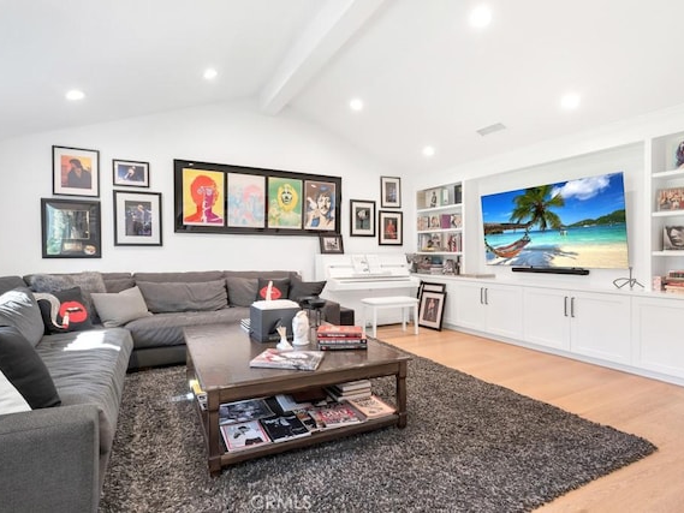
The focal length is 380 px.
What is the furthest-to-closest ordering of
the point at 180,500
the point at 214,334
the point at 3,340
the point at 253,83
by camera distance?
the point at 253,83 → the point at 214,334 → the point at 180,500 → the point at 3,340

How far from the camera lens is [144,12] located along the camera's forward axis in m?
2.28

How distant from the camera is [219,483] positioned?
5.46 feet

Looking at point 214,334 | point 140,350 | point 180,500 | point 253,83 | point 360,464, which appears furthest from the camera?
point 253,83

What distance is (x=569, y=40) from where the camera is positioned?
2.85m

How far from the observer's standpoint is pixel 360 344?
7.54 feet

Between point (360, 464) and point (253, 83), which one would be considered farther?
point (253, 83)

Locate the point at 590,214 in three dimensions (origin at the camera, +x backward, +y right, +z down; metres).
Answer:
(-3.78, 2.40, -0.41)

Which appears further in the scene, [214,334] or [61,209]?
[61,209]

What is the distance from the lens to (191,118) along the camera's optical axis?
171 inches

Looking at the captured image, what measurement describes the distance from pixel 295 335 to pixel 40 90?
2631mm

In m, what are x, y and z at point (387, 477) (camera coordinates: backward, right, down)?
(-1.73, 0.20, 1.00)

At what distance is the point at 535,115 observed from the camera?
147 inches

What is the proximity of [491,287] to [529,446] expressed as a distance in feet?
8.78

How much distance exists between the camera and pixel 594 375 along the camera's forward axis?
3.28 m

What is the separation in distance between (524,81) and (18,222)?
482 centimetres

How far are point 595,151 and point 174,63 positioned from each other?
153 inches

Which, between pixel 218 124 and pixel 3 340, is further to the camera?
pixel 218 124

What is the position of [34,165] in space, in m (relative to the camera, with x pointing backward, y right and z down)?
(-3.61, -2.98, -0.88)

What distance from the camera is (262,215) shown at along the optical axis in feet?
15.4

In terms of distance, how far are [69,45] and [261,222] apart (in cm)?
264

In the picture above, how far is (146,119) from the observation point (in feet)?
13.5

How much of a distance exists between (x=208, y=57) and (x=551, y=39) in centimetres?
269
